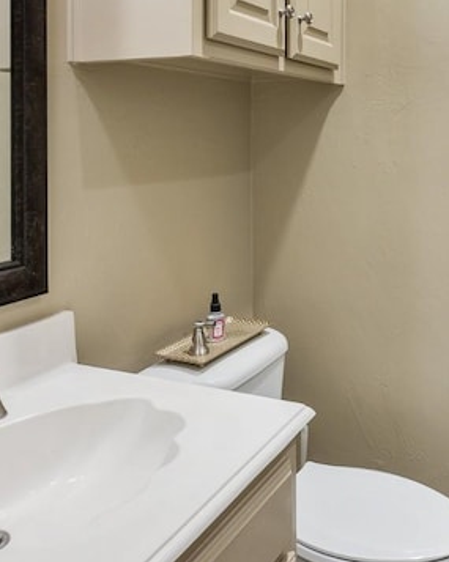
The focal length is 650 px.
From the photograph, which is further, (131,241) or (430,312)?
(430,312)

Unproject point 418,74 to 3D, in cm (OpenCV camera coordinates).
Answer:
(53, -57, 169)

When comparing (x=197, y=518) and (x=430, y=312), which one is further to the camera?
(x=430, y=312)

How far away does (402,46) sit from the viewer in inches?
66.9

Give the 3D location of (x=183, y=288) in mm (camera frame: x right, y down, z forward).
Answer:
(-101, 12, 1732)

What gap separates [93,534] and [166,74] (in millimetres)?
1107

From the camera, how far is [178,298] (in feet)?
5.63

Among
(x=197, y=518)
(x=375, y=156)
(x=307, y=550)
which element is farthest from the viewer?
(x=375, y=156)

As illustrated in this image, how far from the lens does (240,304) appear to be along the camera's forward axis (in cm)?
202

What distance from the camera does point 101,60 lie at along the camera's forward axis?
1.27 meters

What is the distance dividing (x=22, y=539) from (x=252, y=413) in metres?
0.35

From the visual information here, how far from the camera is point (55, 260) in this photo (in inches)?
52.3

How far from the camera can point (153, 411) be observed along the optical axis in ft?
3.66

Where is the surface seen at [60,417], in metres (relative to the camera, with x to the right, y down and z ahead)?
(-0.26, 0.21, 1.13)

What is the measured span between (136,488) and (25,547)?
7.2 inches

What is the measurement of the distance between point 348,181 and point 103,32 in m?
0.87

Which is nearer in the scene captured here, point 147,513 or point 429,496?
point 147,513

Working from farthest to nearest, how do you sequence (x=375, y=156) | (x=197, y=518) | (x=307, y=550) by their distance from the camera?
1. (x=375, y=156)
2. (x=307, y=550)
3. (x=197, y=518)

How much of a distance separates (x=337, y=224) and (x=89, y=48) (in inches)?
36.0

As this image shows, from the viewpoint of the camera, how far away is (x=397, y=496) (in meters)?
1.57

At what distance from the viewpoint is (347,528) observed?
1.47 m

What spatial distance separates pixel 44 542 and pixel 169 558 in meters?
0.19

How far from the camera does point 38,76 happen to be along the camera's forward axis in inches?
47.8
